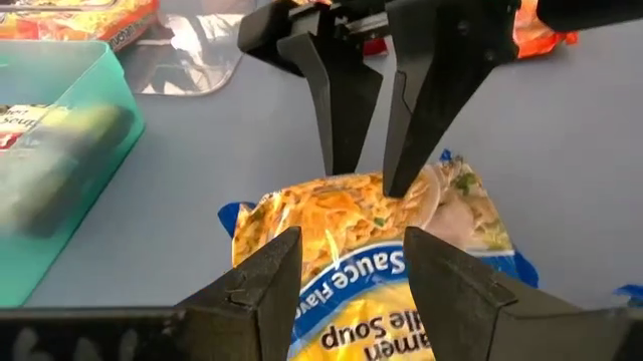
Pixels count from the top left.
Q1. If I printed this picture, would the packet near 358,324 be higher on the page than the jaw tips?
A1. nope

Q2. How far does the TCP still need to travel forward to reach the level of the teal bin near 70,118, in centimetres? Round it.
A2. 10 cm

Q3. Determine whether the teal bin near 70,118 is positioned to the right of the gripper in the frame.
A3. nope

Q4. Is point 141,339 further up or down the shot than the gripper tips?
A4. down

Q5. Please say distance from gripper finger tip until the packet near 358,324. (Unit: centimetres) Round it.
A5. 4 cm

